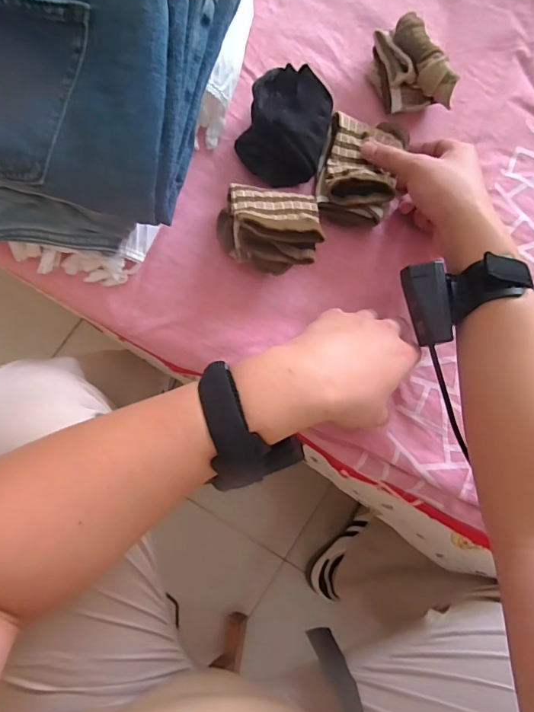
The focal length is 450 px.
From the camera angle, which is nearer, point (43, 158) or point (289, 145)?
point (43, 158)

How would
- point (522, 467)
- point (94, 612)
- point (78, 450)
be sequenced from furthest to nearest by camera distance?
1. point (94, 612)
2. point (522, 467)
3. point (78, 450)

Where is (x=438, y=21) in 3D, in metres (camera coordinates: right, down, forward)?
(0.188, -0.366, 0.491)

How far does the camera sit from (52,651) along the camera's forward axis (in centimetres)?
33.5

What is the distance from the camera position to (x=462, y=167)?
400 millimetres

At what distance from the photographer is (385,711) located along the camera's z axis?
1.470 ft

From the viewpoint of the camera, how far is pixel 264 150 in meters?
0.415

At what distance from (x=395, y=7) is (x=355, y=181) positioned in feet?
0.759

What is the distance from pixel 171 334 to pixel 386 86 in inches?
13.23

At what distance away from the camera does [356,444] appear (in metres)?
0.433

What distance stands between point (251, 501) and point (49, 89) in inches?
31.11

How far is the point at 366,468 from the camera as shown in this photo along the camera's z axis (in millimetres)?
450

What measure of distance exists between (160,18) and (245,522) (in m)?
0.843

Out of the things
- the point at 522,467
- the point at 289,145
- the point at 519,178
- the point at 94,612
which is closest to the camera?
the point at 522,467

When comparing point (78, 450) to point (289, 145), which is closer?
point (78, 450)

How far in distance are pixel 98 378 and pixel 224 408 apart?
328mm

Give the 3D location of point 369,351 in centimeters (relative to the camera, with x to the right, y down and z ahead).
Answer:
(7.3, -0.3, 31.8)

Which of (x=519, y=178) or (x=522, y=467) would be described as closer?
(x=522, y=467)

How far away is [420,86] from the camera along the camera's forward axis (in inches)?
17.56

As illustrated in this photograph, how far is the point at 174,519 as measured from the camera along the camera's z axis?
0.870 meters

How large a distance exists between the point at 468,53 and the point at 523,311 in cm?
34.1

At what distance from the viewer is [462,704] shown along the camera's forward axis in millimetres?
415

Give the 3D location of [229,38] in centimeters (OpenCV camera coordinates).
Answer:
(-3.3, -28.5, 40.5)
